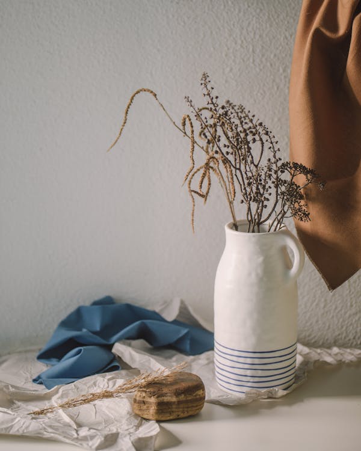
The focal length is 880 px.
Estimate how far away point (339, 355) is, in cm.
137.1
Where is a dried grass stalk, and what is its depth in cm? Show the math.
Pixel: (117, 391)
Edge pixels: (27, 414), (186, 365)
Apparent size = √((186 − 27)² + (414 − 365)²) = 166 px
Physical size ≈ 22.3 cm
Depth = focal length × physical size ÷ apparent size = 880 × 22.3 ÷ 166 = 118.2 cm
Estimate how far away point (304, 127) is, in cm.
121.1
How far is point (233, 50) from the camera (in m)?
1.358
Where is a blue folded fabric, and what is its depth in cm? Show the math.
Pixel: (107, 329)
Edge pixels: (38, 355), (210, 332)
Apparent size = √((210 − 38)² + (355 − 332)²) = 174 px
Physical size ≈ 26.8 cm
Depth = focal length × physical size ÷ apparent size = 880 × 26.8 ÷ 174 = 135.5 cm
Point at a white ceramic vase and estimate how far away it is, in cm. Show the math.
Pixel: (256, 309)
Edge pixels: (251, 388), (262, 228)
Apparent size = √((262 − 251)² + (388 − 228)²) = 160 px
Physical size ≈ 22.0 cm
Depth = focal length × physical size ÷ apparent size = 880 × 22.0 ÷ 160 = 121.0 cm
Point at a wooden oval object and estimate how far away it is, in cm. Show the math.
Pixel: (170, 397)
Edge pixels: (133, 406), (204, 389)
Apparent size = √((204 − 133)² + (406 − 389)²) = 73 px
Physical size ≈ 9.7 cm
Depth = focal length × physical size ÷ apparent size = 880 × 9.7 ÷ 73 = 116.9 cm
